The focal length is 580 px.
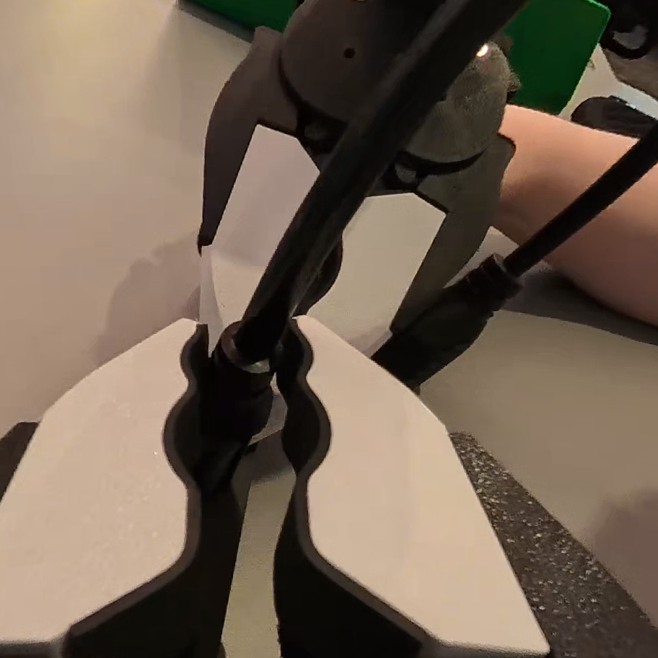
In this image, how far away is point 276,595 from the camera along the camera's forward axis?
0.155 m

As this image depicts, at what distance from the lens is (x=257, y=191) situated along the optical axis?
0.173 metres

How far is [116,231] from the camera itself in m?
0.243

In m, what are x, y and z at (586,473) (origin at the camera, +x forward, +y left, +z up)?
(0.263, -0.107, -0.064)

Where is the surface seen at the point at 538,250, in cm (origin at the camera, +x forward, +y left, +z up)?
(18.9, -6.2, 2.2)

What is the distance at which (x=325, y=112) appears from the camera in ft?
0.586

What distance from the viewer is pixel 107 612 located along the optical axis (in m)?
0.061

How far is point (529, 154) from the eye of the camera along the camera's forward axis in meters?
0.304

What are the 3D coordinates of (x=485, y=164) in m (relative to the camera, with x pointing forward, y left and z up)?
(0.193, -0.047, 0.050)

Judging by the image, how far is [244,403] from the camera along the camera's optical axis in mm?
127

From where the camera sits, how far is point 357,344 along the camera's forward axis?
0.173 metres

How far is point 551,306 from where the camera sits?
34.7 centimetres
